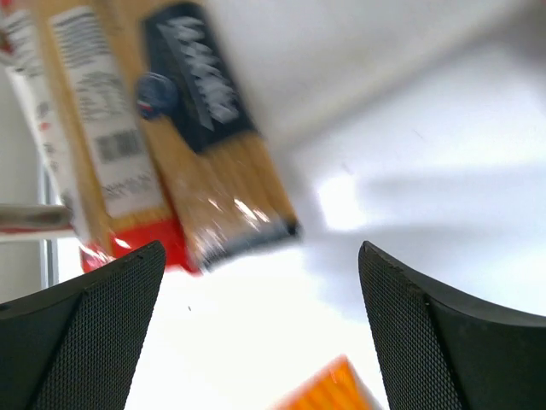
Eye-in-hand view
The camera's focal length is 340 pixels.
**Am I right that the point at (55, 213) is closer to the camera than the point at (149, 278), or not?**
nope

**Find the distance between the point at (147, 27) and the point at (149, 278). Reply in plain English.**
Measured in 3D, the distance from the point at (147, 27) to the point at (149, 278) is 18.0 centimeters.

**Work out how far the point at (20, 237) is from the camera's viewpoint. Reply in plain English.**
Relative to the camera, the point at (20, 237) sits at a depth of 21.3 centimeters.

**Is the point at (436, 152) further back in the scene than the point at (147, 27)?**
yep

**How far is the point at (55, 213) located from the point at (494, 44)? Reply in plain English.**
As the crow flies, the point at (55, 213) to the point at (494, 44) is 34.7 centimeters.

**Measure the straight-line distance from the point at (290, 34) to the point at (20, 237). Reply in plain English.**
The distance of the point at (290, 34) from the point at (20, 237) is about 22.2 centimeters.

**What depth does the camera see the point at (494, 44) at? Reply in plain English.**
The scene depth at the point at (494, 44) is 25.4 centimeters.

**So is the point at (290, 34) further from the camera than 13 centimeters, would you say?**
yep

